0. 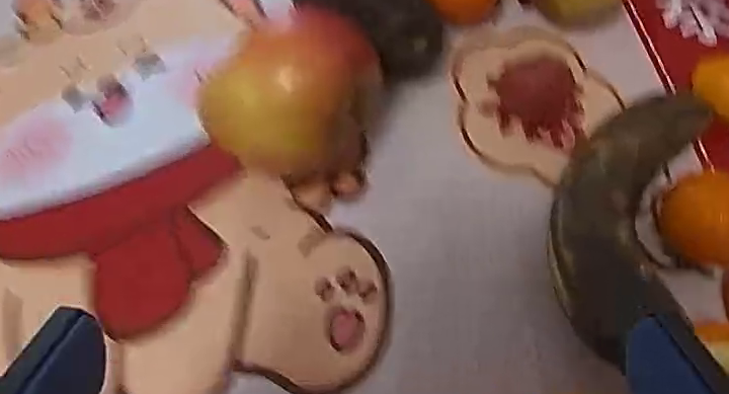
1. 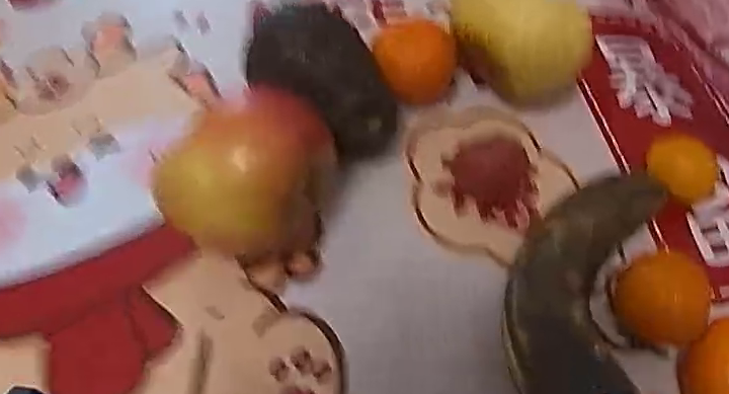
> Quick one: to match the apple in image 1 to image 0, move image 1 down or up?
up
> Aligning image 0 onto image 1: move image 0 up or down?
down
